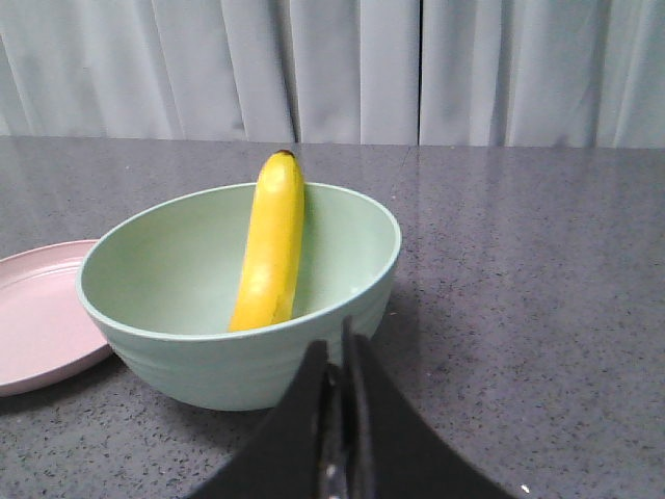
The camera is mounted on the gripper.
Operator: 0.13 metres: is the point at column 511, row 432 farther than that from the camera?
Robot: yes
